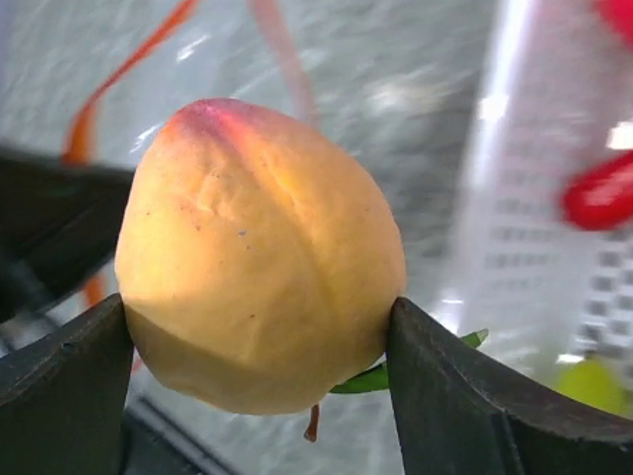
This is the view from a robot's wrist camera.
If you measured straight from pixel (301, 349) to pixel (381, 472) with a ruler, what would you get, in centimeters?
About 26.1 centimeters.
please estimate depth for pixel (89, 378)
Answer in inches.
About 4.2 inches.
